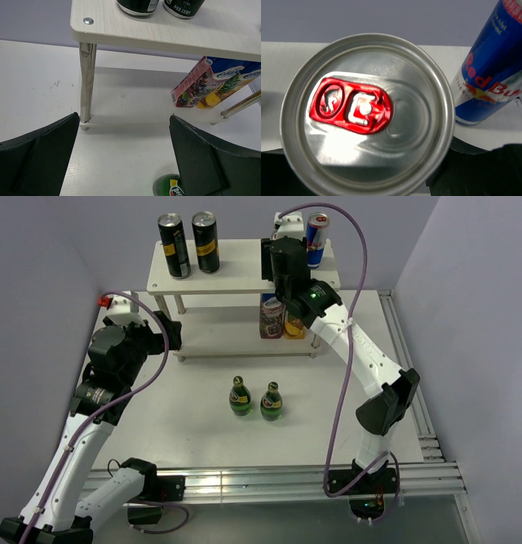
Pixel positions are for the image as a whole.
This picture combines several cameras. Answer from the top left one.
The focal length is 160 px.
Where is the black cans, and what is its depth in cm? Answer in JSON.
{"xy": [138, 6], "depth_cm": 19.6}
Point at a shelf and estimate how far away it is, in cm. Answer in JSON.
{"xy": [228, 32], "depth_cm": 25.7}
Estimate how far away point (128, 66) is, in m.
0.634
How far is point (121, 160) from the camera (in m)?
0.452
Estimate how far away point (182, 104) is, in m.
0.497
